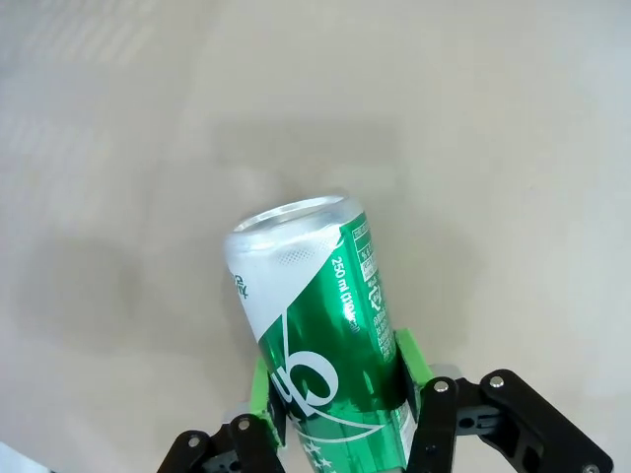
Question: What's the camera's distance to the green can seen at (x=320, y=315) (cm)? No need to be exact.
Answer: 10 centimeters.

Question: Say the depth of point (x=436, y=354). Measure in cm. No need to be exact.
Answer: 17 centimeters.

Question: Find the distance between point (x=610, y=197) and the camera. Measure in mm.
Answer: 152 millimeters.

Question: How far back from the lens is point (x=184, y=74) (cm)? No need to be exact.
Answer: 12 centimeters.

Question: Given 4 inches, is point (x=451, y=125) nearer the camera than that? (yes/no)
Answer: No.

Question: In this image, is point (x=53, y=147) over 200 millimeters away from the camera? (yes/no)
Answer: No.

